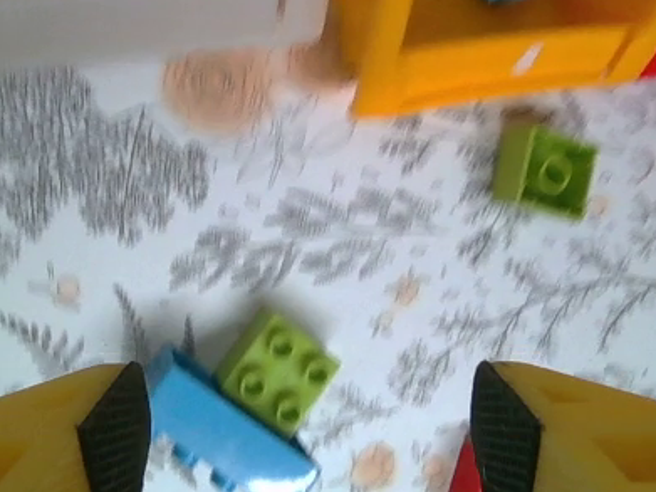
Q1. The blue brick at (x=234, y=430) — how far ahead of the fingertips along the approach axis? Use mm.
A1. 81 millimeters forward.

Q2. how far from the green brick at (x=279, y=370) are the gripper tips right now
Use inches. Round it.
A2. My estimate: 5 inches.

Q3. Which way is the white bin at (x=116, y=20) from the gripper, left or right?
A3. Left, that's it.

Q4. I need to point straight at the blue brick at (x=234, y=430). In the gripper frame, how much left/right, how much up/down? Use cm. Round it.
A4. To line the gripper up with the blue brick at (x=234, y=430) in its own frame, it should move 2 centimeters to the left and 10 centimeters down.

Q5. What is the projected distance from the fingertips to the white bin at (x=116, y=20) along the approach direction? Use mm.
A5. 126 millimeters along the approach axis.

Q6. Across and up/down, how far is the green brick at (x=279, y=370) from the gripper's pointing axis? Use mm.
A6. You'd move 9 millimeters to the left and 95 millimeters down.

